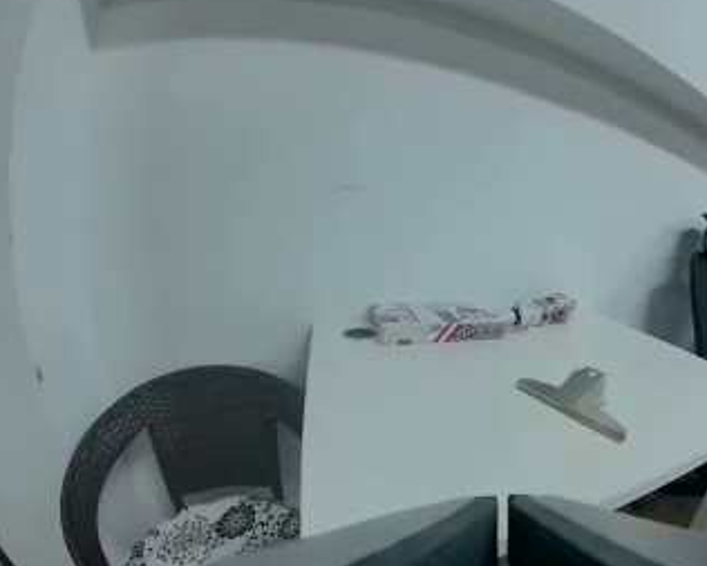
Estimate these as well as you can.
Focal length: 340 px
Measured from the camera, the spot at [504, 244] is 0.776 m away.
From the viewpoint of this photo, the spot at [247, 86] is 0.674 m away.
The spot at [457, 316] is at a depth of 0.684 m.
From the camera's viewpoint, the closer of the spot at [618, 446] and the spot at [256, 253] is the spot at [618, 446].
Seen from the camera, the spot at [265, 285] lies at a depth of 0.748 m.
